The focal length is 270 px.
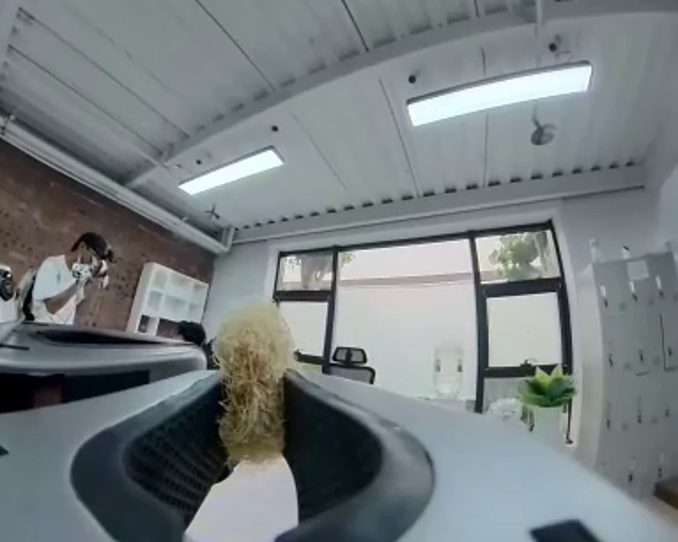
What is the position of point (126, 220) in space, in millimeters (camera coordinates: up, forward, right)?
(602, 2616, -2637)

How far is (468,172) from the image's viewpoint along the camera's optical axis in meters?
2.634

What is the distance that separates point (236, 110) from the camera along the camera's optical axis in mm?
1808

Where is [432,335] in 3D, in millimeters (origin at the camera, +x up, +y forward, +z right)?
(-723, 3074, 1064)

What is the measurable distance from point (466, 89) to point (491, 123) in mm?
866

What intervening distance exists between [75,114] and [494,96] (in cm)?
344.8

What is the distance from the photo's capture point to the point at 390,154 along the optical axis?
241.3 cm

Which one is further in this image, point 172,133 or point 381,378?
point 381,378

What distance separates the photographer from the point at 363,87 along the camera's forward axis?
1.708m

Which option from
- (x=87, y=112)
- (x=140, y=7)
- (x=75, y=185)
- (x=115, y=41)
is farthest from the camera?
(x=75, y=185)

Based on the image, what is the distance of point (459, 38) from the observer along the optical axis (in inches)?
46.87

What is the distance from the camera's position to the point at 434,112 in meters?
1.505

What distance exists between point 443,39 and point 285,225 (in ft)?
9.427

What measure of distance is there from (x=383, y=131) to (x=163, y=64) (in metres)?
1.837

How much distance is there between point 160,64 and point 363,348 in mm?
3481

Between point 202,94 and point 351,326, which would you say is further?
point 351,326

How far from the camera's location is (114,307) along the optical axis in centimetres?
247.0

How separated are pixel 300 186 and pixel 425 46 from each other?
1.940m

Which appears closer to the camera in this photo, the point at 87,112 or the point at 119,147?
the point at 87,112

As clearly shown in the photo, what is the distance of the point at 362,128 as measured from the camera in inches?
82.55

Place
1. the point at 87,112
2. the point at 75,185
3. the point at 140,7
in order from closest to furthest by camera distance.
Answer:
the point at 140,7 → the point at 87,112 → the point at 75,185

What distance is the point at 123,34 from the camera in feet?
3.247

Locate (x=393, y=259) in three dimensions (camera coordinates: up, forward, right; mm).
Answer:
(139, 3486, 698)
